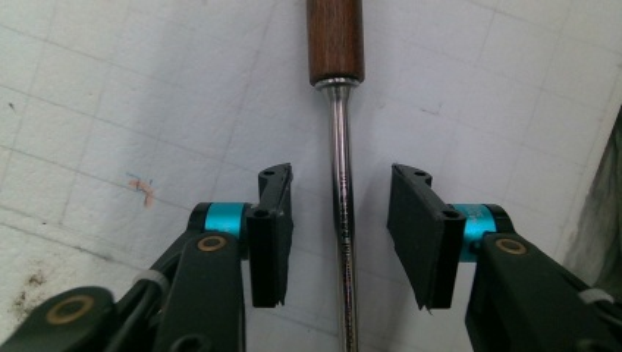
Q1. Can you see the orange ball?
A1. no

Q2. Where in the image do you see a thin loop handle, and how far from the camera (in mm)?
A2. I can't spot any thin loop handle.

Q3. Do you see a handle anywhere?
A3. yes

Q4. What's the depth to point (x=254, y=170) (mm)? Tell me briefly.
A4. Point (x=254, y=170) sits 108 mm from the camera.

